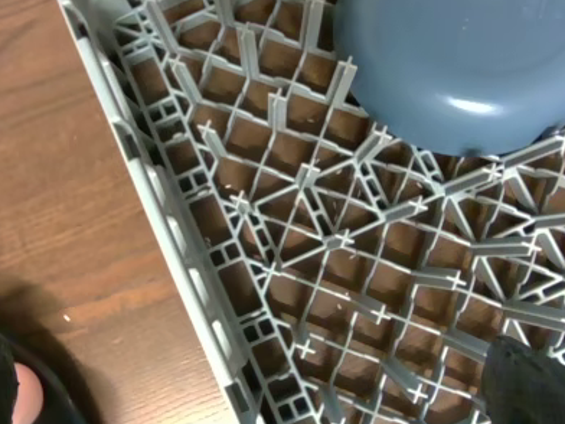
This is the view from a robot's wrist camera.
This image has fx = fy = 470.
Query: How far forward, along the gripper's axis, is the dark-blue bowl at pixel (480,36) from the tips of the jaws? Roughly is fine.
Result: Roughly 10 inches.
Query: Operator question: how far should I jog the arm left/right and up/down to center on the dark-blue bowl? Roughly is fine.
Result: Right 6 inches, up 2 inches.
